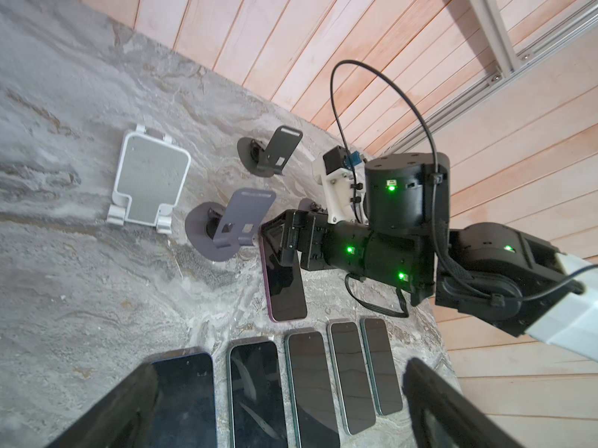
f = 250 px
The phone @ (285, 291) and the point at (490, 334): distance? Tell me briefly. Around 607mm, point to point.
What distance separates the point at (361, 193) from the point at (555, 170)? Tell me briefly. Somewhere around 605mm.
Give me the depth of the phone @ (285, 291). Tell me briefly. Estimated at 390mm.
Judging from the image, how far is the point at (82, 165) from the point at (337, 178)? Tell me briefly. It's about 301mm.
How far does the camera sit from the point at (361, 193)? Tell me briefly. Approximately 324mm.
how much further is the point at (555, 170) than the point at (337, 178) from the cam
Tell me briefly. 313mm.
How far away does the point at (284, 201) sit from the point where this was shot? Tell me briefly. Approximately 480mm.
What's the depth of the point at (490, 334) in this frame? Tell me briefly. Maybe 678mm.
